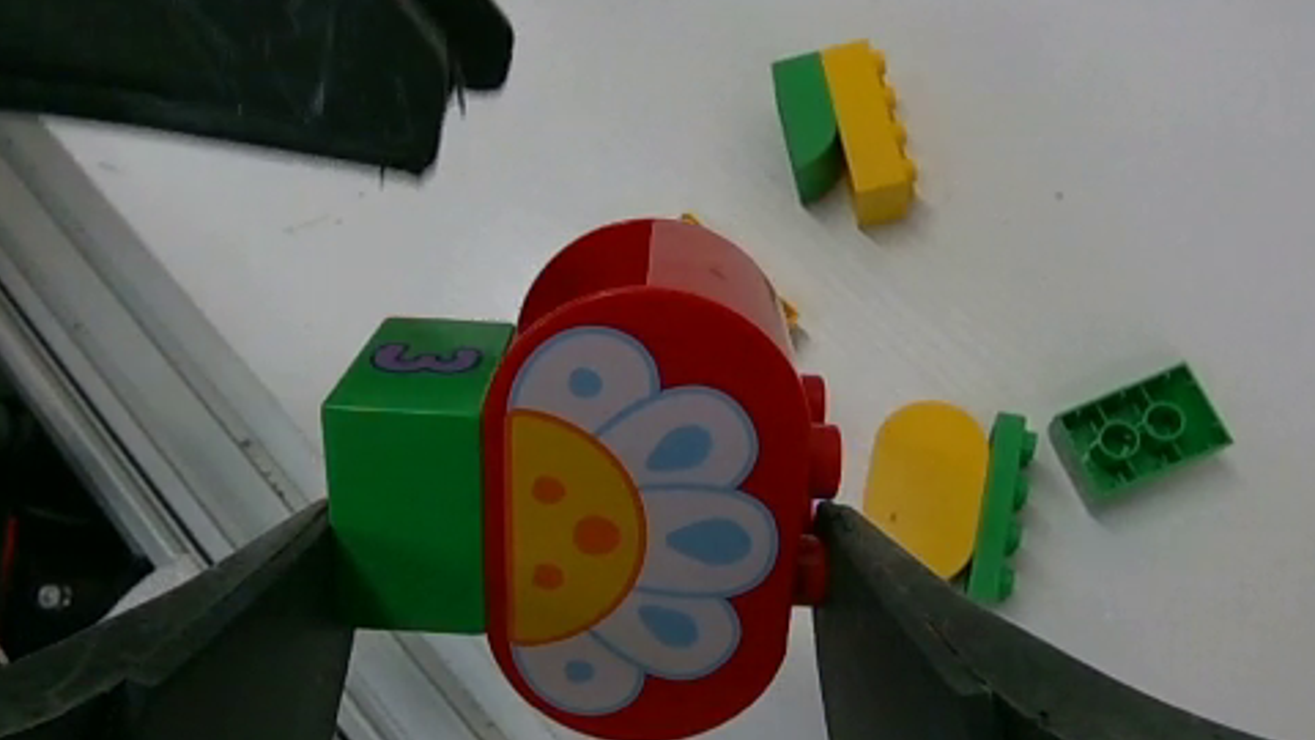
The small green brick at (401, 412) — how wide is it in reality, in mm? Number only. 18
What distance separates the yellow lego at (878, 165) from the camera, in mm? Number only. 398
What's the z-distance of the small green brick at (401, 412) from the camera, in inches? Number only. 4.9
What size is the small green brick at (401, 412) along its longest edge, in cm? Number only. 4.0
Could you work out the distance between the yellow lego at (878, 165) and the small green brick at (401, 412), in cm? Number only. 31.1
